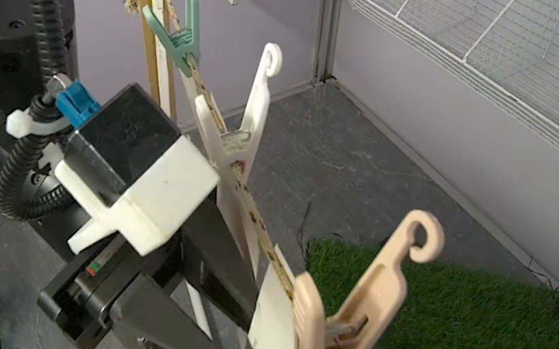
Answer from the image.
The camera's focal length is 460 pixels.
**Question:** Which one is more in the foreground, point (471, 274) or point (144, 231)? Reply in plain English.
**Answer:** Point (144, 231) is in front.

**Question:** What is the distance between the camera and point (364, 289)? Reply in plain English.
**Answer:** I'd say 167 mm.

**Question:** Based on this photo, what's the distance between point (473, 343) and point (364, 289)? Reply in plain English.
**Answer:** 490 mm or so.

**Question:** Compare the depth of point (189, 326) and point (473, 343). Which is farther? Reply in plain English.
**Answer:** Point (473, 343).

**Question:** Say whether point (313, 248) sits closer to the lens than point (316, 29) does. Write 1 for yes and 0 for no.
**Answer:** 1

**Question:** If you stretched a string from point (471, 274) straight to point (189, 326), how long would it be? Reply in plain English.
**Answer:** Somewhere around 549 mm.

